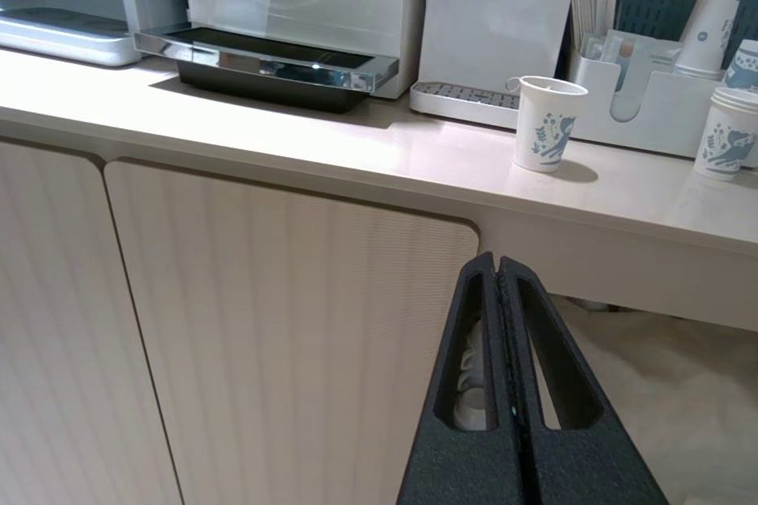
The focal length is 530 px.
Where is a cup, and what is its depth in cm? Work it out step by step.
Position in the image: (741, 113)
Edges: (705, 128), (756, 141)
Apparent span = √((756 − 705)² + (141 − 128)²) = 53 px
Actual span ≈ 6.2 cm
Distance = focal length × actual span ÷ apparent span = 530 × 6.2 ÷ 53 = 62.0 cm
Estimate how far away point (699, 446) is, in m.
0.80
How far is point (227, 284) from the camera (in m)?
0.62
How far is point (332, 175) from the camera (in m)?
0.53
